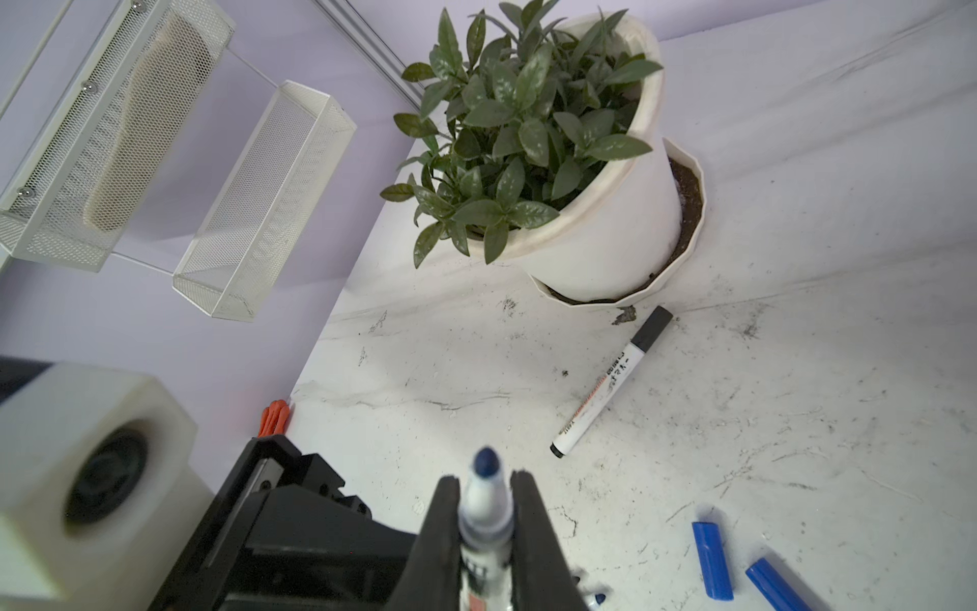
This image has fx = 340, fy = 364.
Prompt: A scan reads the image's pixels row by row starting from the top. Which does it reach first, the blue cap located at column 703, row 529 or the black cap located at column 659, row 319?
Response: the black cap

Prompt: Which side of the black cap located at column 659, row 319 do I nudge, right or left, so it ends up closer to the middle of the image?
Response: right

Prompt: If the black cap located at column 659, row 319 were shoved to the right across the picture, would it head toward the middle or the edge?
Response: the edge

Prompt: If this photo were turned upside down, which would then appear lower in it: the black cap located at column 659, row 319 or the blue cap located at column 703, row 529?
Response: the black cap

